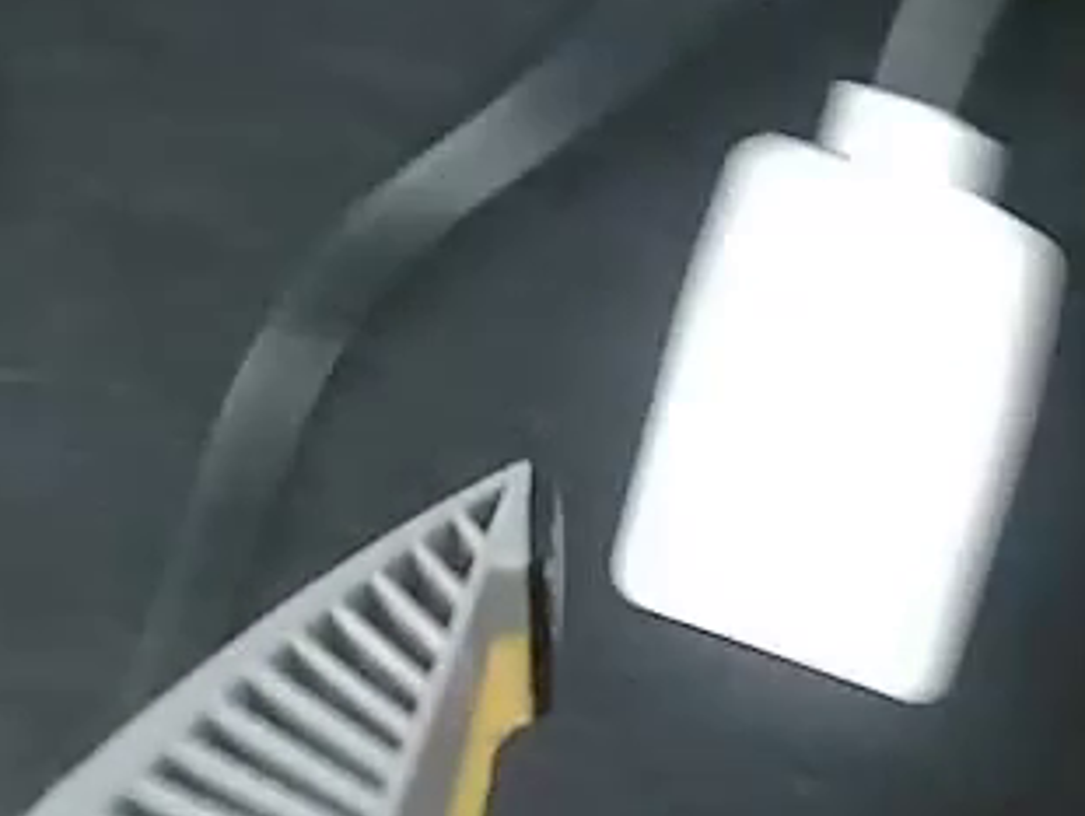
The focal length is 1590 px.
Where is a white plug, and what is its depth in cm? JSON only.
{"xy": [852, 379], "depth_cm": 16.0}
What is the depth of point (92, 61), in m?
0.187
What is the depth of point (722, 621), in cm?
16.2
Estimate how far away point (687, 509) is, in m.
0.163
